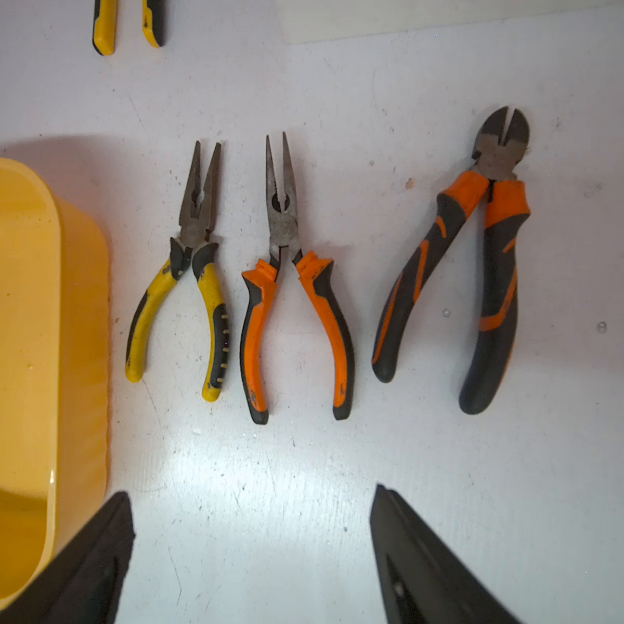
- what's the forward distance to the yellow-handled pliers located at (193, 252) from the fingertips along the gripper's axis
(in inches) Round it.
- 7 in
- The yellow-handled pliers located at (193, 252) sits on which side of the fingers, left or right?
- left
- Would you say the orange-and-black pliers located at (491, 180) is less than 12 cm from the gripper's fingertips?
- nope
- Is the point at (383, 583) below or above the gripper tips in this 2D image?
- below
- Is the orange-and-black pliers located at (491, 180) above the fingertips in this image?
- yep
